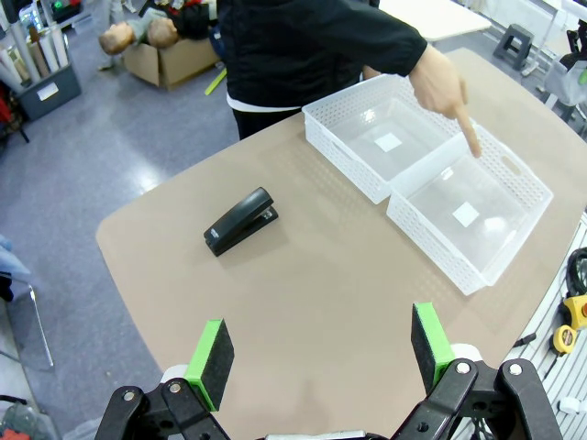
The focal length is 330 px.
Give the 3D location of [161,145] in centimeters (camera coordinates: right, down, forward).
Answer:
(-79.2, -47.6, 183.6)

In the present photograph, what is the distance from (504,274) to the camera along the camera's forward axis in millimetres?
498

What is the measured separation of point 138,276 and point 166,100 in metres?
1.949

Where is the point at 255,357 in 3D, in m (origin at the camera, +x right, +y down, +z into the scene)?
(-0.053, 0.177, 0.421)

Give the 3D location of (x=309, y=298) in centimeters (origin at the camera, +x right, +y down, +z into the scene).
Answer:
(2.1, 10.4, 46.8)

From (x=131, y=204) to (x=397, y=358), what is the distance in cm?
49.5

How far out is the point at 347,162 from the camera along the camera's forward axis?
1.797 ft

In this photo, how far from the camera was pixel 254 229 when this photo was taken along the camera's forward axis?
516mm

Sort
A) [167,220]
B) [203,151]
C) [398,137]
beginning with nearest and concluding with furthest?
[167,220]
[398,137]
[203,151]

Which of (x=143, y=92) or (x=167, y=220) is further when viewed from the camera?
(x=143, y=92)

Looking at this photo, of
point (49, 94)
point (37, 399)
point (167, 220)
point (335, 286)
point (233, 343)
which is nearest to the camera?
point (233, 343)

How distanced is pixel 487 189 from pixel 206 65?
2.159 metres

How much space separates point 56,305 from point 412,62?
5.580ft

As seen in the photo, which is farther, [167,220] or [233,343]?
[167,220]

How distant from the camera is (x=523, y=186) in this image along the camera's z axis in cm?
55.3

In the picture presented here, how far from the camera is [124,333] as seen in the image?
1.259 metres

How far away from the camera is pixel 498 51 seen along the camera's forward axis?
2.679 m

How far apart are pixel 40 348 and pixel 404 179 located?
5.447ft

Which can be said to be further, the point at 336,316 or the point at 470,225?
the point at 470,225

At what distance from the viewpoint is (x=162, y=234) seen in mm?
509

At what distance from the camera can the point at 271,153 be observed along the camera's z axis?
0.606 m

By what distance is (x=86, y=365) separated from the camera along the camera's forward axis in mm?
1162

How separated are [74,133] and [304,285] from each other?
223.3cm
